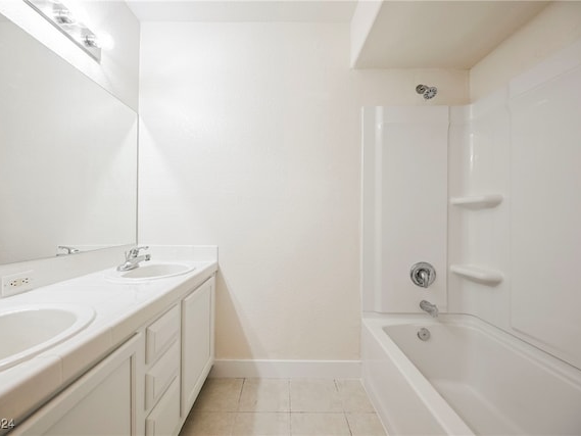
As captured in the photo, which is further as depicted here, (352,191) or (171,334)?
(352,191)

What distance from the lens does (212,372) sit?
1733 mm

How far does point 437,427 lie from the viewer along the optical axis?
85 centimetres

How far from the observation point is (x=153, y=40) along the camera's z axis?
5.73 ft

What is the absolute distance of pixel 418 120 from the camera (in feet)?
5.53

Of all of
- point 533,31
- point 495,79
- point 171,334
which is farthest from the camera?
point 495,79

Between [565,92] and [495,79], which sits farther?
[495,79]

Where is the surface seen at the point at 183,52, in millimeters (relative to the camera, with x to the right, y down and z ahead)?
(-751, -1157, 1746)

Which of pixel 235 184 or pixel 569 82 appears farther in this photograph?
pixel 235 184

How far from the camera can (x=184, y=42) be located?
1.75 metres

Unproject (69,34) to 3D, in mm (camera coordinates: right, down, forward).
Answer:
(-1065, -887, 1190)

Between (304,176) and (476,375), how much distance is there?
5.23 feet

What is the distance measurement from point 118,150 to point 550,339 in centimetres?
251

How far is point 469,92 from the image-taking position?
1803 mm

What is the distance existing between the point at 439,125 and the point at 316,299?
1.43 meters

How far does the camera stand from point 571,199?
1110mm

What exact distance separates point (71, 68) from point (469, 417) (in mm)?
2717

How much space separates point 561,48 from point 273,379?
2401 millimetres

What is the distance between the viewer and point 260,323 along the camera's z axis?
175cm

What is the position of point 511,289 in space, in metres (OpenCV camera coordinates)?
(1.19, 0.38, 1.39)

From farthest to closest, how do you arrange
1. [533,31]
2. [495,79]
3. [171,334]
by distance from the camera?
[495,79]
[533,31]
[171,334]

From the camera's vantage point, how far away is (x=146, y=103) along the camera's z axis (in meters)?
1.74

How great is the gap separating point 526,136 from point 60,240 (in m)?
2.33
